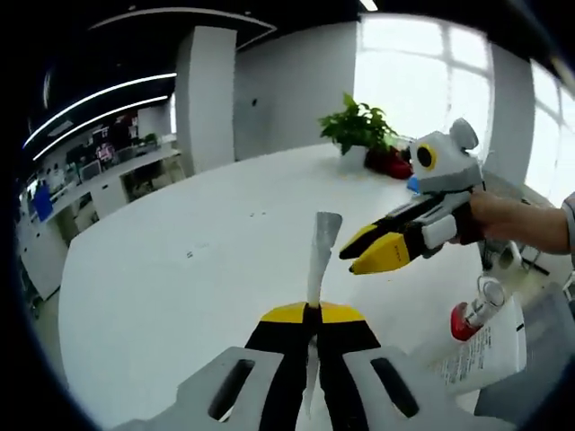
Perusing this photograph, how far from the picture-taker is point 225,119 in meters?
2.23

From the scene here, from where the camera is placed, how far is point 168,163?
205.7cm

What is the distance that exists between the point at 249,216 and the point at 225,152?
2.47m

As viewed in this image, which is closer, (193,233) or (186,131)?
(193,233)

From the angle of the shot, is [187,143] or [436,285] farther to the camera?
[187,143]

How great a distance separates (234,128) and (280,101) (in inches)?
42.25

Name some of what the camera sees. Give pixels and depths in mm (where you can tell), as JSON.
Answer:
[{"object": "red-capped bottle", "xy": [474, 310]}, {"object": "sachet", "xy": [321, 255]}, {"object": "white desk", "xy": [180, 269], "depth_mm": 310}]

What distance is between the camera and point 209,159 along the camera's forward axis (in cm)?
231.3

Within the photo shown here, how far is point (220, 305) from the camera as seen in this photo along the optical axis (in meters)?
0.26

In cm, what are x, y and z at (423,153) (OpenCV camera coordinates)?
(12.5, -7.2, 16.6)

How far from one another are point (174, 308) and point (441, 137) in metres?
0.43

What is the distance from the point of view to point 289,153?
47.21 inches

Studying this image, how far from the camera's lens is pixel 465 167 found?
13.0cm

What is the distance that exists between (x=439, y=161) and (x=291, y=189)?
54.2cm

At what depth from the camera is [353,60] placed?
5.393 ft

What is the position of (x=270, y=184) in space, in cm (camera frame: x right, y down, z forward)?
(-13.1, -13.9, 69.6)

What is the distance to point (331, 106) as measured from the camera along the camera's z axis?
2091 millimetres

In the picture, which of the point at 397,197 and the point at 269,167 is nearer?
the point at 397,197
